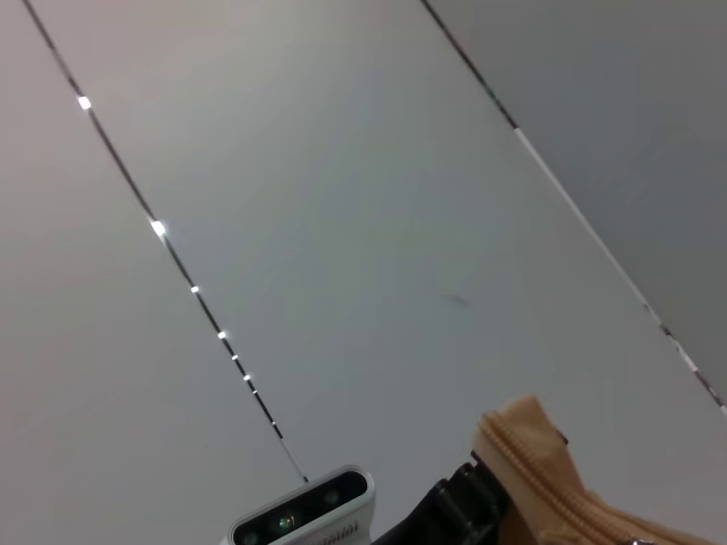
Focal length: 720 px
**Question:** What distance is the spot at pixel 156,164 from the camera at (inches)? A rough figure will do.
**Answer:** Seen from the camera, the spot at pixel 156,164 lies at a depth of 33 in.

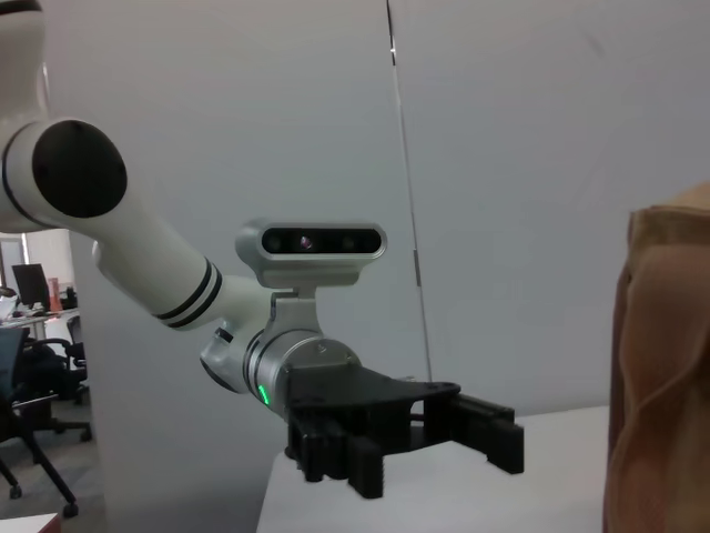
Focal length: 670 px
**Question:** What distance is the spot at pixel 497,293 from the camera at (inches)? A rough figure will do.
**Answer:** Seen from the camera, the spot at pixel 497,293 lies at a depth of 32 in.

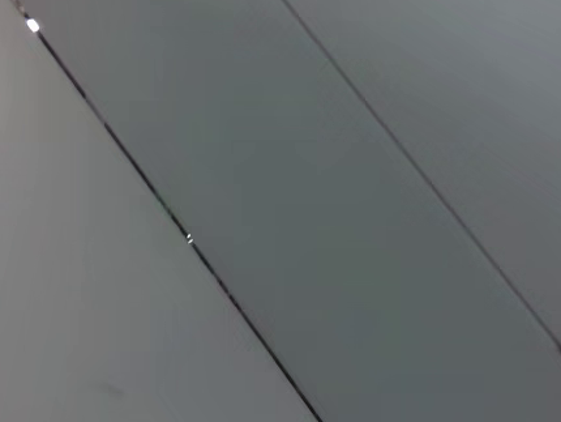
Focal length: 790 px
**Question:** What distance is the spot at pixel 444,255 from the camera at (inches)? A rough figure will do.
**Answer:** Seen from the camera, the spot at pixel 444,255 lies at a depth of 31 in.

